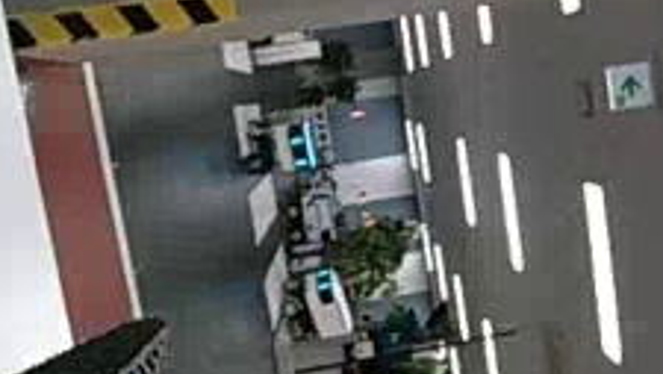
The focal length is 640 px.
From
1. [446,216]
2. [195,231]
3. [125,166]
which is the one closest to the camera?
[125,166]

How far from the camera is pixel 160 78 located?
424.0 centimetres

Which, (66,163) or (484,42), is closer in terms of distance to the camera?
(66,163)

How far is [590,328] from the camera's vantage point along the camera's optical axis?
4.734 metres

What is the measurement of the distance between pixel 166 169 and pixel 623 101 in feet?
8.731

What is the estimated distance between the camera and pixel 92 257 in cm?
288.0

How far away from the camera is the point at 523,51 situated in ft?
17.170

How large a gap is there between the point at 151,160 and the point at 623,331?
318.4 centimetres

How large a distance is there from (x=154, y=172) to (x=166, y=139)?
375 millimetres

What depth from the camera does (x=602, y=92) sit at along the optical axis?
12.239ft

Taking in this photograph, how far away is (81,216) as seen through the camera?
9.278ft

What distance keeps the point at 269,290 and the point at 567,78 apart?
3.854 meters

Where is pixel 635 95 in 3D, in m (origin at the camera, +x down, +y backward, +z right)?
(-0.453, -2.978, 1.507)

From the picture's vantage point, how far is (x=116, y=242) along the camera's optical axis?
3.142 m

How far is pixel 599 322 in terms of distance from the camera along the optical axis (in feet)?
14.941

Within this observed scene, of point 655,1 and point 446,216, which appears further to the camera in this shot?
point 446,216

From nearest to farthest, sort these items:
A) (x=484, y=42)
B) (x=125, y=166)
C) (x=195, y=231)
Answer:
(x=125, y=166) < (x=195, y=231) < (x=484, y=42)

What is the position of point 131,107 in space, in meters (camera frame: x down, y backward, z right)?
(-0.433, -3.591, -1.057)

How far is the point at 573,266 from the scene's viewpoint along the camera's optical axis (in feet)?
16.045

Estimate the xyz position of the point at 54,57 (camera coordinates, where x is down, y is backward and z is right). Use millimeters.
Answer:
(-497, -2564, -1037)

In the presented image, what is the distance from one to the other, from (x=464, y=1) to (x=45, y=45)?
5.030ft

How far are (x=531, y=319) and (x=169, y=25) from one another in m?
5.455

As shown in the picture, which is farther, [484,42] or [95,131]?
[484,42]
